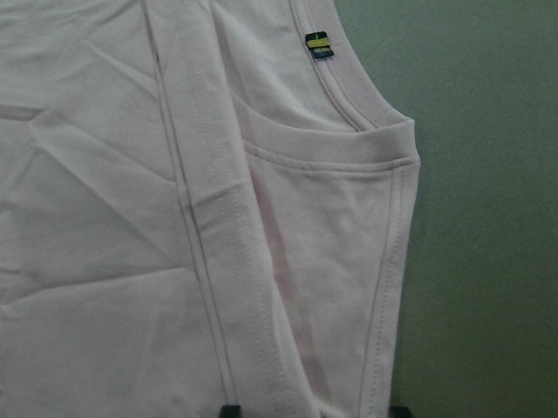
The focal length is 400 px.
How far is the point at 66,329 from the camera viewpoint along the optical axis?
0.164 m

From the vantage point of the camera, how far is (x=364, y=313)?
6.65 inches

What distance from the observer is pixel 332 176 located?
189mm

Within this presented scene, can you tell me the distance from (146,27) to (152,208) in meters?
0.105

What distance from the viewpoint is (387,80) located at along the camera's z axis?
21.0 centimetres

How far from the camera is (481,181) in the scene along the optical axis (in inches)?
7.54

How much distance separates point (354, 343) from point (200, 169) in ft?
0.333

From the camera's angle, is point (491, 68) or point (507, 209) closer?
point (507, 209)

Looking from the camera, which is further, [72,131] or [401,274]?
[72,131]

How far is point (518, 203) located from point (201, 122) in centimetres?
15.4

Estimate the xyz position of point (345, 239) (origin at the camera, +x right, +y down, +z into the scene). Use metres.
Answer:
(0.029, 0.014, 0.179)

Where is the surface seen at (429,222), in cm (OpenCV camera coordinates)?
(6.8, 0.7, 18.4)

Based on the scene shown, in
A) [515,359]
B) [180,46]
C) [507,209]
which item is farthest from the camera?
[180,46]

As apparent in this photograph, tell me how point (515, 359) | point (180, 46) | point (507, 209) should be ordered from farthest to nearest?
point (180, 46)
point (507, 209)
point (515, 359)

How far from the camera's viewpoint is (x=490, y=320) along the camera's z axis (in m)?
0.169

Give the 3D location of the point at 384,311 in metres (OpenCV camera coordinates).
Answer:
(0.044, 0.044, 0.169)

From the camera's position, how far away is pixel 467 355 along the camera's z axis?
16.4 centimetres

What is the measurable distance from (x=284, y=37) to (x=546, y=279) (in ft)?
0.569

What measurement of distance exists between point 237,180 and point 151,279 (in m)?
0.057

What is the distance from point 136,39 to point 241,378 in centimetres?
17.8

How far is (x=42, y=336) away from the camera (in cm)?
16.3

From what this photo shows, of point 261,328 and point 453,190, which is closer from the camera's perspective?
point 261,328

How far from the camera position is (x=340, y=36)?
0.219 metres
